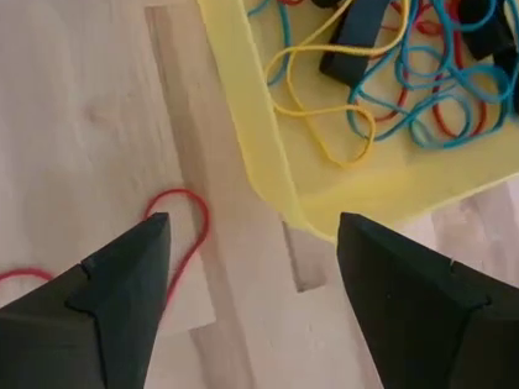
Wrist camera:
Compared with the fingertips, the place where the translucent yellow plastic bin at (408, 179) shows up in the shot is higher.
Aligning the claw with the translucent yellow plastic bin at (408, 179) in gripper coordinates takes 9 centimetres to the right and 3 centimetres down.
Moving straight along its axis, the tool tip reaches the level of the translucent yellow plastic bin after 11 centimetres.
